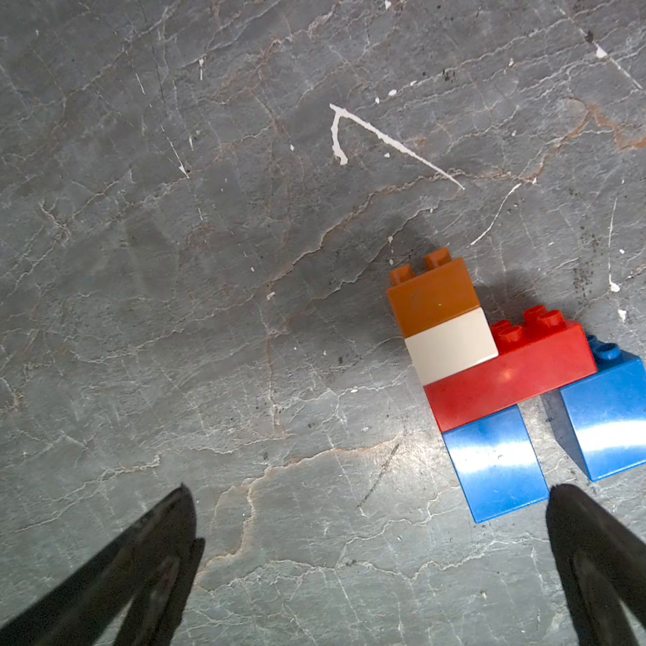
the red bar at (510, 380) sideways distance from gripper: 5.1 cm right
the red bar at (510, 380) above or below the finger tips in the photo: above
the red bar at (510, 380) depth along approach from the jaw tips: 4.9 cm
